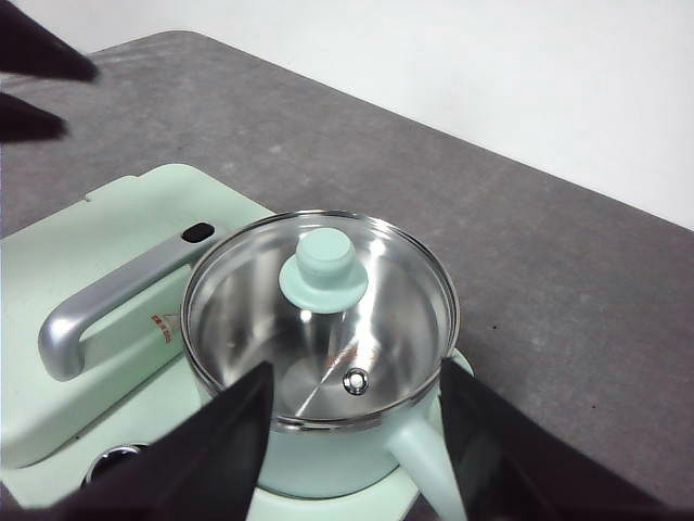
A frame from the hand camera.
Hey, which is nearer the camera, the lid seen at (324, 271) or the spot at (539, 243)? Reply in plain English. The lid seen at (324, 271), I think.
Say which is nearer to the lens: the spot at (423, 116) or the spot at (161, 278). Reply in plain English. The spot at (161, 278) is closer to the camera.
What's the length of the vector from the spot at (539, 243) to the lid seen at (324, 271)? I need it in centimetres. Reply in plain English. I get 38.4 centimeters.
Taking 5.8 centimeters as the threshold, is the spot at (211, 493) beyond it from the camera? yes
Along the viewing direction, how far away is the spot at (313, 224)? I need it in centimetres. Reply in plain English. Approximately 33.8 centimeters.
Which one is more distant from the lens: the spot at (115, 29) or the spot at (81, 274)? Reply in plain English. The spot at (115, 29) is further away.
